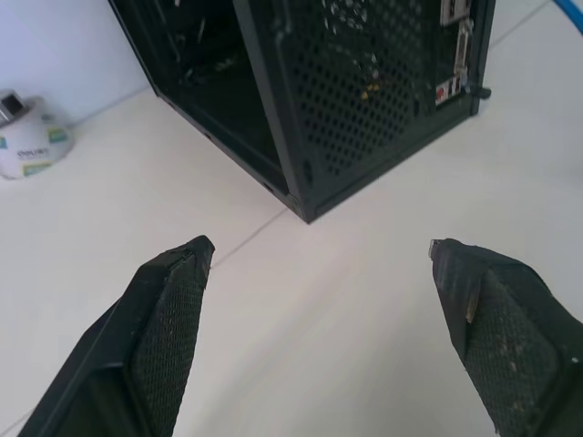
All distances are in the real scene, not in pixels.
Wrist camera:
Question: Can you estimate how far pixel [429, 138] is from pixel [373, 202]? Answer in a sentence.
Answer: The 3D distance between pixel [373, 202] and pixel [429, 138] comes to 7.9 centimeters.

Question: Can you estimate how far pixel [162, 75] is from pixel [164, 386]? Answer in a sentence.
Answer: The 3D distance between pixel [164, 386] and pixel [162, 75] comes to 48.0 centimeters.

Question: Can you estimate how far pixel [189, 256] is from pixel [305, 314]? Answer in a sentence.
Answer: The 3D distance between pixel [305, 314] and pixel [189, 256] comes to 13.0 centimeters.

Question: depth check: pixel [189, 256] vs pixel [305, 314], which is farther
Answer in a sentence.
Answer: Between pixel [305, 314] and pixel [189, 256], the one that lies farther from the camera is pixel [305, 314].

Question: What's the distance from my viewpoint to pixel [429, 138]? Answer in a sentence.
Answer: Pixel [429, 138] is at a depth of 29.2 centimeters.

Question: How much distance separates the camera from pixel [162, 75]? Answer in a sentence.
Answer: As far as I can tell, pixel [162, 75] is 46.8 centimeters from the camera.

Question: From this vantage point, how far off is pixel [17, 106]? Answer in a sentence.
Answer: The distance between the lens and pixel [17, 106] is 42.7 centimeters.

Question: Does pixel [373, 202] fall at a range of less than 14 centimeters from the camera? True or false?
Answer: false

